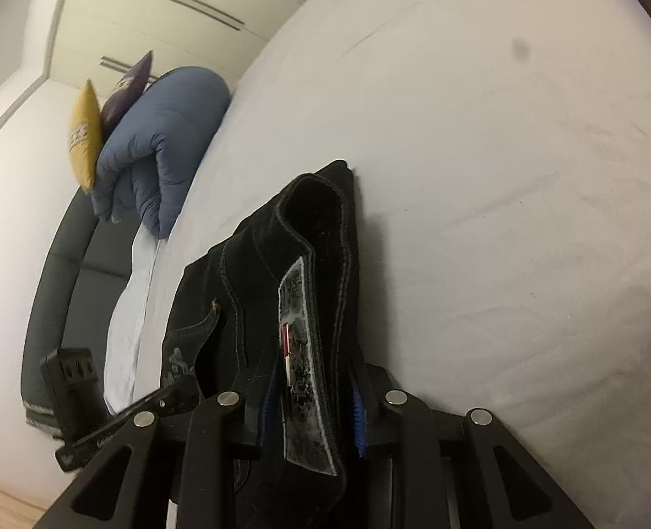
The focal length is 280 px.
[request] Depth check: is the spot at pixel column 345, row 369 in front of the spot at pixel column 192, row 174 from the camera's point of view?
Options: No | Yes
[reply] Yes
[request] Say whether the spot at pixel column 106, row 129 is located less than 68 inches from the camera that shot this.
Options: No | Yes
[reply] Yes
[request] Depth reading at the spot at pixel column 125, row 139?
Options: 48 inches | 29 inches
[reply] 29 inches
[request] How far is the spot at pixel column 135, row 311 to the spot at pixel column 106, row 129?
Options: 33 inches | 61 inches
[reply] 33 inches
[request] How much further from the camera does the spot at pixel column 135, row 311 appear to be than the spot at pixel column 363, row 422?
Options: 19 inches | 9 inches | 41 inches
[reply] 41 inches
